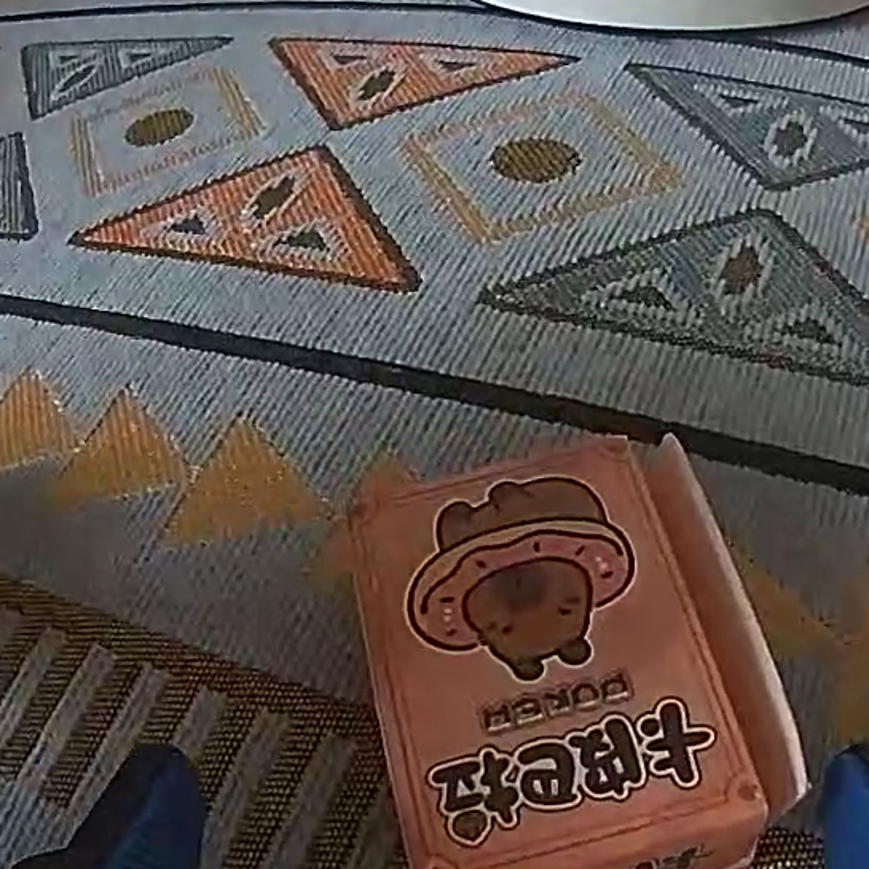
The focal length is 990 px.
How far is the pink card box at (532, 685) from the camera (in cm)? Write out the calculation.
Real size ≈ 4.7 cm
Endpoints: (378, 721), (761, 633)
Size in the image = √((761 − 378)² + (721 − 633)²) = 393 px
Distance = focal length × real size / size in the image = 990 × 4.7 / 393 = 11.8 cm
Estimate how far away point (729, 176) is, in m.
0.193
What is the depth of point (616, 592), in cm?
11.8
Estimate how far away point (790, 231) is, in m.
0.182
